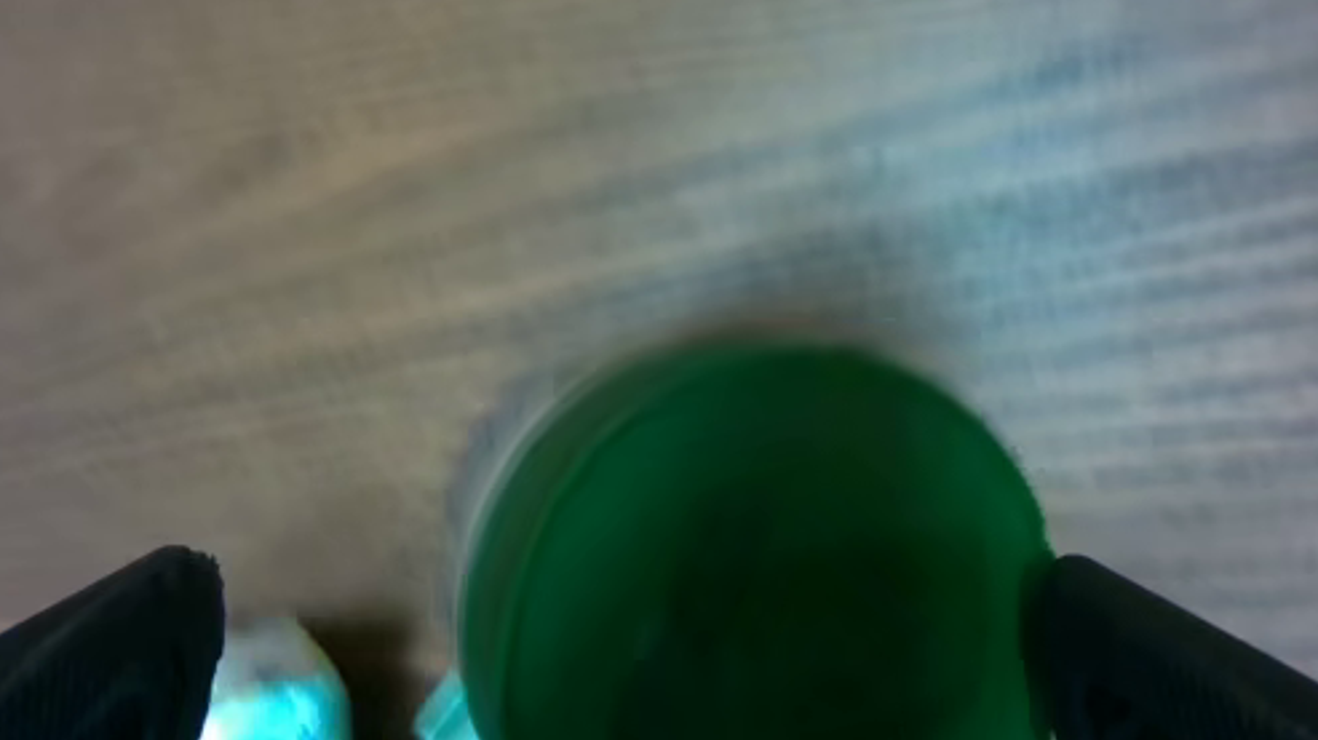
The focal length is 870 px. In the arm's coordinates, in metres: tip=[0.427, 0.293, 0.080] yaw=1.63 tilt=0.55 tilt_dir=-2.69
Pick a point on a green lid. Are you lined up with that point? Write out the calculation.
Green lid: at (659, 655)
Going straight down, the gripper lands at: (631, 598)
Offset right in the picture ~ 0.004 m
Offset up in the picture ~ -0.006 m
Picture right, in the arm's axes = (cos(yaw), sin(yaw)) = (cos(1.63), sin(1.63)) = (-0.059, 0.998)
Picture up, in the arm's axes = (-sin(yaw), cos(yaw)) = (-0.998, -0.059)
Move = offset right * picture right + offset up * picture up = 0.004 * (-0.059, 0.998) + (-0.006) * (-0.998, -0.059) = (0.006, 0.004) m
New position = tip + move = (0.427, 0.293) + (0.006, 0.004) = (0.433, 0.297) m
Length of the move = sqrt(0.006**2 + 0.004**2) = 0.007 m
Lined up (within 0.02 m)? 0.007 < 0.02, so yes
